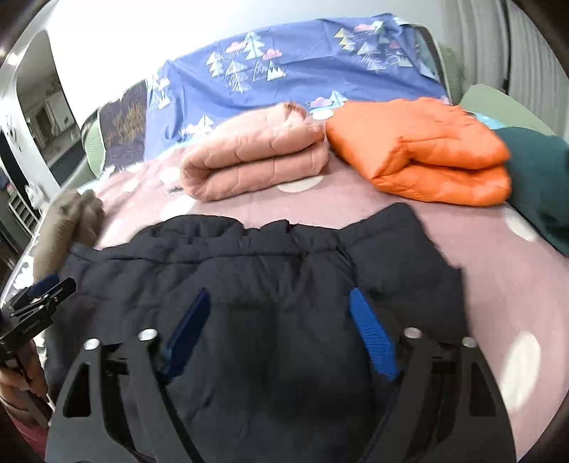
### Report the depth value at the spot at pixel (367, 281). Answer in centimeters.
The camera is 14.5 cm from the spot at pixel (367, 281).

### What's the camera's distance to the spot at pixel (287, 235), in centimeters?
20.2 cm or so.

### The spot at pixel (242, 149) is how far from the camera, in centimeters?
About 27.7 cm.

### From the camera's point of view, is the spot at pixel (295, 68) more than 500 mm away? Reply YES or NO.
YES

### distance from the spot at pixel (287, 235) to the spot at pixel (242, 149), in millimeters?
Best guess: 149 mm.

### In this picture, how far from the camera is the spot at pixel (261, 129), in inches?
Roughly 10.9 in.

